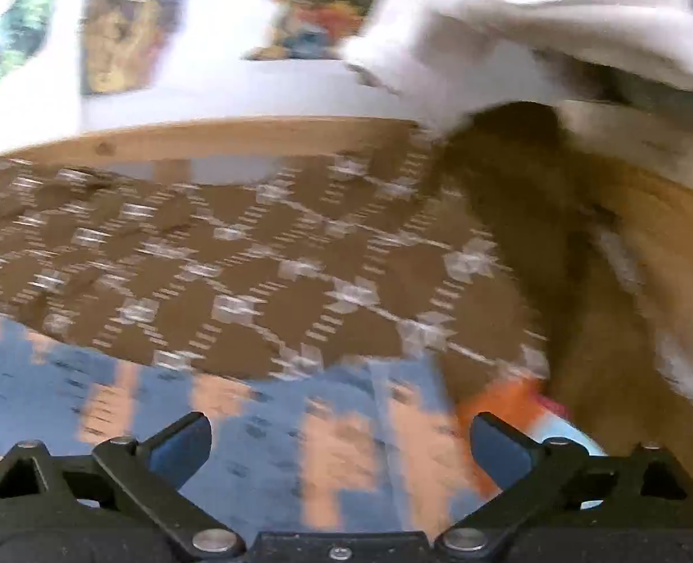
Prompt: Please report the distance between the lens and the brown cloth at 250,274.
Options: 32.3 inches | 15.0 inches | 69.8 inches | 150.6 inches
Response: 15.0 inches

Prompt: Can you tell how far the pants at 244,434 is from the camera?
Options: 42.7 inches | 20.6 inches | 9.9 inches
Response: 9.9 inches

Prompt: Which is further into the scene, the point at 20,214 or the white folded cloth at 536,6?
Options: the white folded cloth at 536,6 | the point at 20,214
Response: the point at 20,214

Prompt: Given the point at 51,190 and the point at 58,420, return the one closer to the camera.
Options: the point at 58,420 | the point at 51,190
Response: the point at 58,420

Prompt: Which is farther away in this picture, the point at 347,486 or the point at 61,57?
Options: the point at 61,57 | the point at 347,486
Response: the point at 61,57

